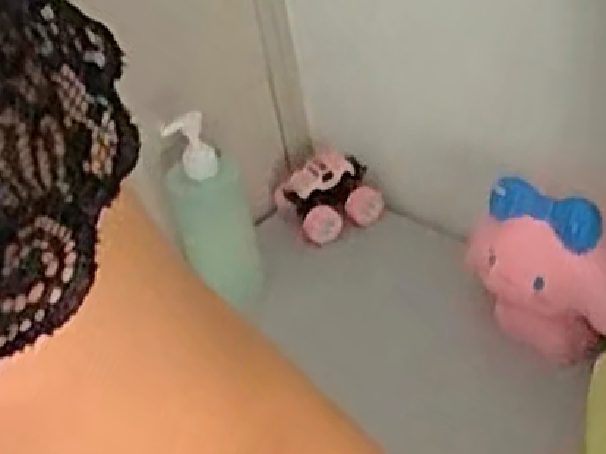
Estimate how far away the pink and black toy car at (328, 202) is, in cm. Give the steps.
Opposite edges: (278, 212), (360, 162)
Physical size ≈ 10.0 cm
Size in the image = √((360 − 278)² + (212 − 162)²) = 96 px
Focal length ≈ 1110 px
Depth = focal length × physical size ÷ size in the image = 1110 × 10.0 ÷ 96 = 115.6 cm
